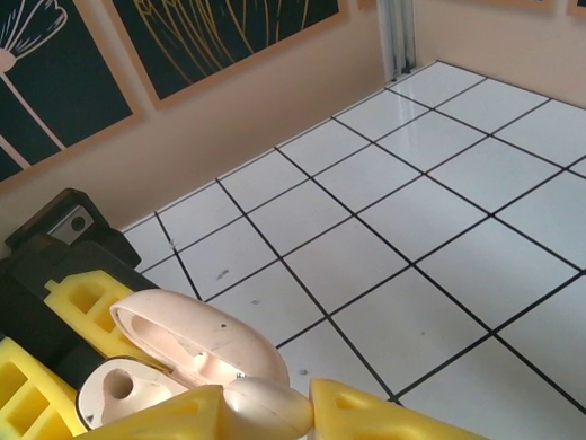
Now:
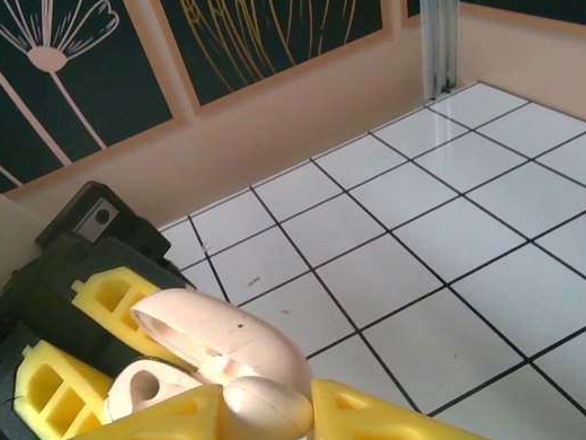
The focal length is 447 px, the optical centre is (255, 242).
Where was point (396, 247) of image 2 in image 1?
[362, 230]
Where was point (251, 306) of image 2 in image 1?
[222, 299]
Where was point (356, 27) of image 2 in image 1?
[312, 11]
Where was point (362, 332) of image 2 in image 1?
[331, 317]
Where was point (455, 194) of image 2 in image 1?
[418, 174]
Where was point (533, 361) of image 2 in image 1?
[497, 333]
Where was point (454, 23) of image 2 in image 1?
[410, 2]
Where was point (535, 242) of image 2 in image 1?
[496, 215]
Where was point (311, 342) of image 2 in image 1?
[281, 330]
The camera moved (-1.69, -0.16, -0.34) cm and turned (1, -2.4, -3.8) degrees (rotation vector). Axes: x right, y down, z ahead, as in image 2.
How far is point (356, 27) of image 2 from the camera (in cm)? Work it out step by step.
In image 1: (312, 11)
Lens distortion: small
Corrected for the turn = (312, 11) rotated by (-1, 2.4, 3.8) degrees = (345, 24)
Shift in x = 345 - 356 = -11 px
Pixels from centre = 345 - 255 = 90 px
Depth = (focal length · move right - pixels from centre · move ahead) / shift = (447 · (-1.69) - 90 · (-0.34)) / (-11) = (-755.43 - (-30.6)) / (-11) = -724.83 / (-11) = 65.9 cm
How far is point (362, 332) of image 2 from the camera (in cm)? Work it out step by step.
In image 1: (331, 317)
Lens distortion: small
Corrected for the turn = (331, 317) rotated by (-1, 2.4, 3.8) degrees = (345, 331)
Shift in x = 345 - 362 = -17 px
Pixels from centre = 345 - 255 = 90 px
Depth = (focal length · move right - pixels from centre · move ahead) / shift = (447 · (-1.69) - 90 · (-0.34)) / (-17) = (-755.43 - (-30.6)) / (-17) = -724.83 / (-17) = 42.6 cm
